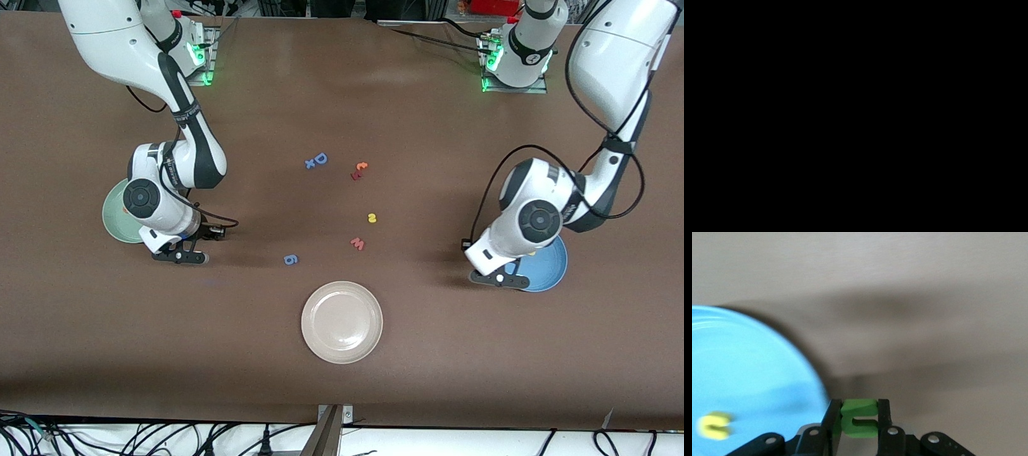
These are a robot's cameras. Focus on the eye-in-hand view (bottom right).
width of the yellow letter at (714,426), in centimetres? 2.8
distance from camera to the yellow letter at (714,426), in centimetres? 21.2
